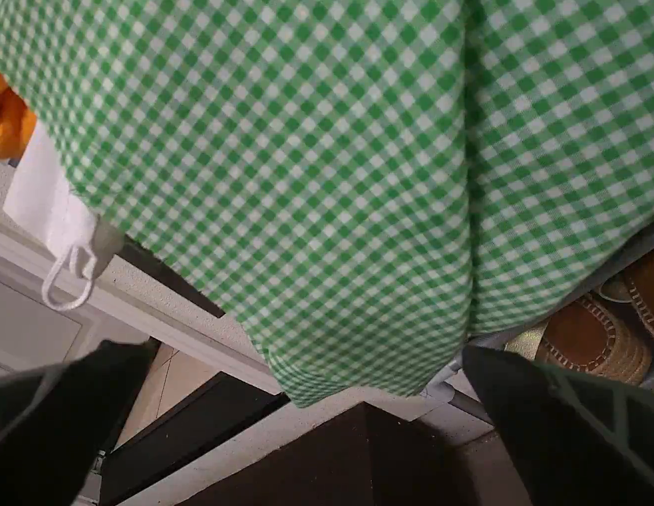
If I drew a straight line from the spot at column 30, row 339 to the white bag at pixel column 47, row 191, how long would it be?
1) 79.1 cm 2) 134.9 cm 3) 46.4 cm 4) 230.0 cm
2)
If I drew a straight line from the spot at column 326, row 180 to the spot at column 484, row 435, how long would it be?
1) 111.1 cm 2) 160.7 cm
1)
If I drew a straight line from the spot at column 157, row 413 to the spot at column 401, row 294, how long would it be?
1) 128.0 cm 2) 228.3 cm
1)
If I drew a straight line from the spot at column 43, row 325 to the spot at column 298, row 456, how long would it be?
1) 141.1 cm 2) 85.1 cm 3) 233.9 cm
2)
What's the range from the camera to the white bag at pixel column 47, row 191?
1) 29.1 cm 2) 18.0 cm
2)
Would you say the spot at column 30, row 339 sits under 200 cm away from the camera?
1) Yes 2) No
1)
